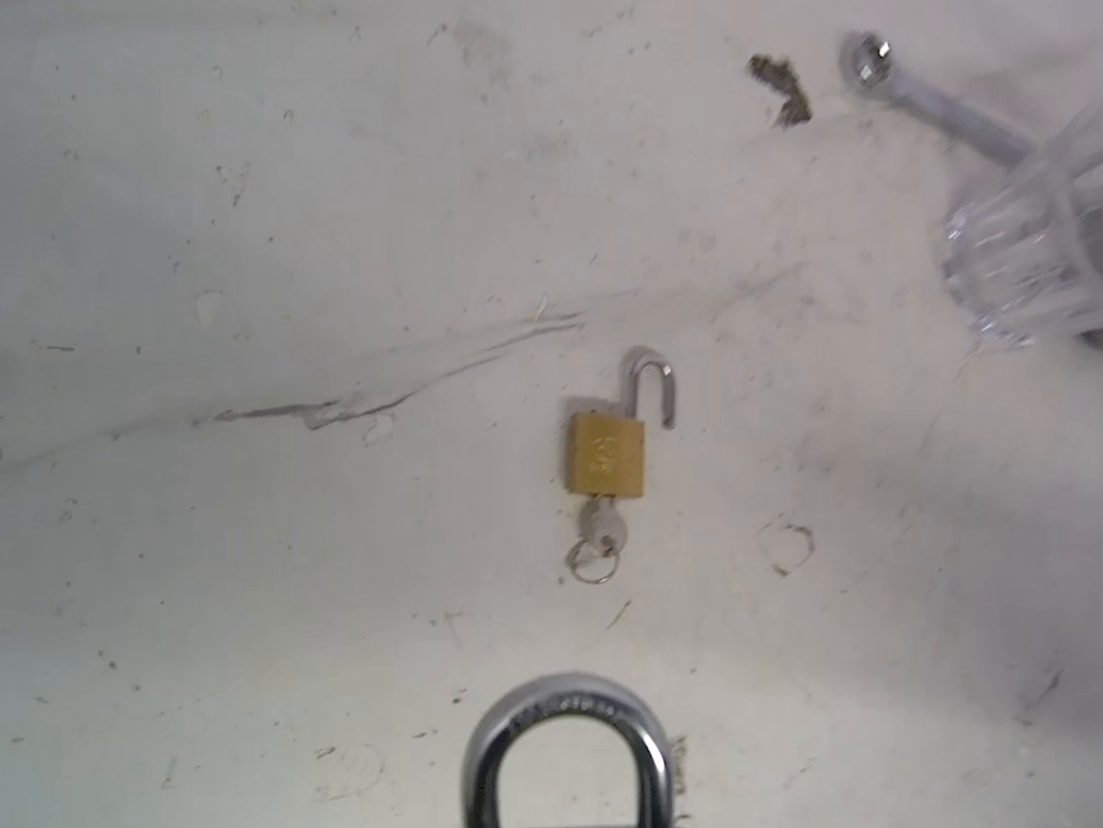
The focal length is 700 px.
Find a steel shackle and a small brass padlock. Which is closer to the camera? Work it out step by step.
Steel shackle: at (547, 697), depth ≈ 9.6 cm
Small brass padlock: at (610, 437), depth ≈ 22.6 cm
Depths: 9.6 < 22.6
Closer: steel shackle
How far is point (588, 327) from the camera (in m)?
0.239
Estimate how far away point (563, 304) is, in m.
0.236
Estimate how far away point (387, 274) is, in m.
0.217
